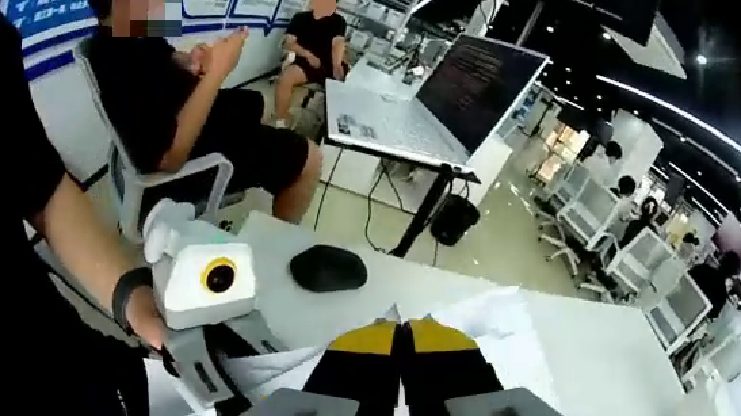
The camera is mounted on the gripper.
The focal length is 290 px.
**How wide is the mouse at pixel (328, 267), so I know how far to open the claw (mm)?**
The true width of the mouse at pixel (328, 267) is 58 millimetres.

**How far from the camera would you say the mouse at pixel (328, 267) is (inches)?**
The camera is separated from the mouse at pixel (328, 267) by 13.1 inches.

